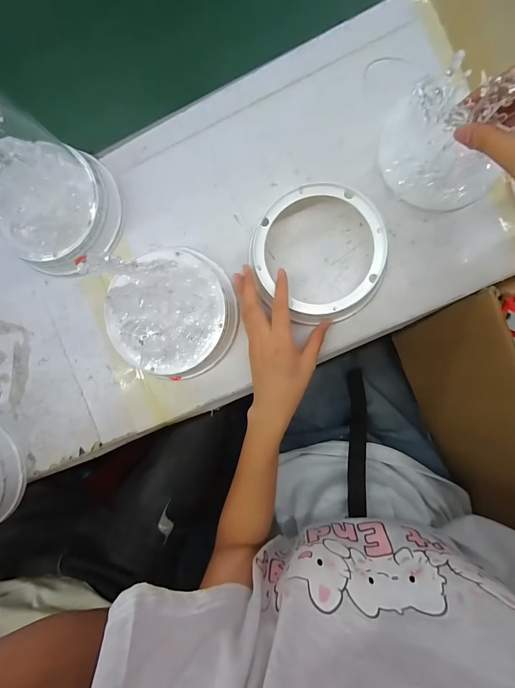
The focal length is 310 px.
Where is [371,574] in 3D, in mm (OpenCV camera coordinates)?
(104, 209, 279)

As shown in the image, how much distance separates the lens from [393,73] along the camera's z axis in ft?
1.118

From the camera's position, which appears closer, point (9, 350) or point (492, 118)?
point (492, 118)

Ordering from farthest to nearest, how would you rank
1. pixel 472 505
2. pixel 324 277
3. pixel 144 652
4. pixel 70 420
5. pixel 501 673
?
pixel 472 505 > pixel 70 420 > pixel 324 277 > pixel 144 652 > pixel 501 673

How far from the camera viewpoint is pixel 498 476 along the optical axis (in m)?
0.409

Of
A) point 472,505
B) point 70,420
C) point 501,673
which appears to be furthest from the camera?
point 472,505

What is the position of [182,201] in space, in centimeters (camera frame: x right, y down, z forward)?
(-9.0, -17.3, 37.0)

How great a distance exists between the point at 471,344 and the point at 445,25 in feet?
1.187

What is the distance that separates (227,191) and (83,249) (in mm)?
183

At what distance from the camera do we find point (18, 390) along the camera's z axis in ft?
1.314

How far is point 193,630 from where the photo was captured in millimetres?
257

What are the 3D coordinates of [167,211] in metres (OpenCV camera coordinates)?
(-0.110, -0.161, 0.372)

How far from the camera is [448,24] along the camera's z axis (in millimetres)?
342

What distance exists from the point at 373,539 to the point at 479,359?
239 millimetres

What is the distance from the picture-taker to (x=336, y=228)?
0.351 meters

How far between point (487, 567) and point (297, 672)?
0.826 ft

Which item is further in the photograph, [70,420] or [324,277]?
[70,420]

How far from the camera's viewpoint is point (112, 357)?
388mm

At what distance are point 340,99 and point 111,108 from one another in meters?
0.350

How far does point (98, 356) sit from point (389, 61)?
19.12 inches

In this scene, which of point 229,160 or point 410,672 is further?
point 229,160

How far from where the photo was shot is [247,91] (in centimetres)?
35.6

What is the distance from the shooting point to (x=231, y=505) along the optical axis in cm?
37.1
